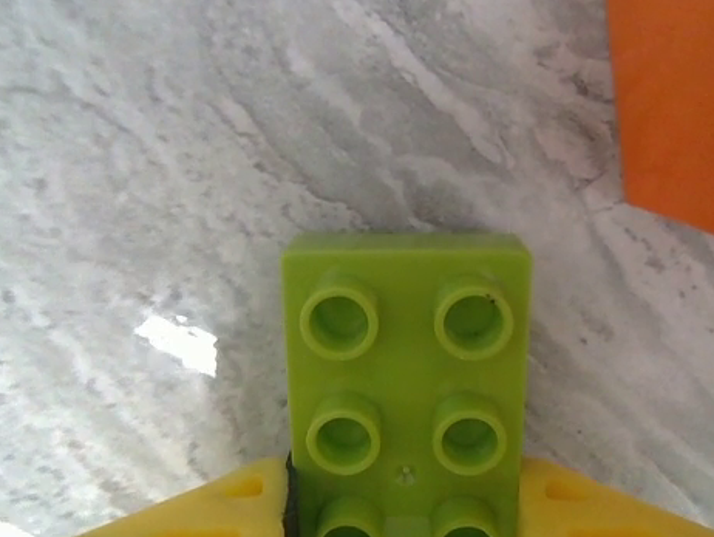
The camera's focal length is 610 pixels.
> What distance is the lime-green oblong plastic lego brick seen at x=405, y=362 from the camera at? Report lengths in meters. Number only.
0.077
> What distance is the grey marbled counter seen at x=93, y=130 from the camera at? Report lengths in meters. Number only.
0.087
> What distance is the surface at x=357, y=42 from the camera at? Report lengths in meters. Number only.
0.082
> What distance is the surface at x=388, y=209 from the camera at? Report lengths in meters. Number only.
0.087
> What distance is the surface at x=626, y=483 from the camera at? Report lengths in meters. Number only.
0.095
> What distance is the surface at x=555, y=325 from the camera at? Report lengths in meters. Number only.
0.089
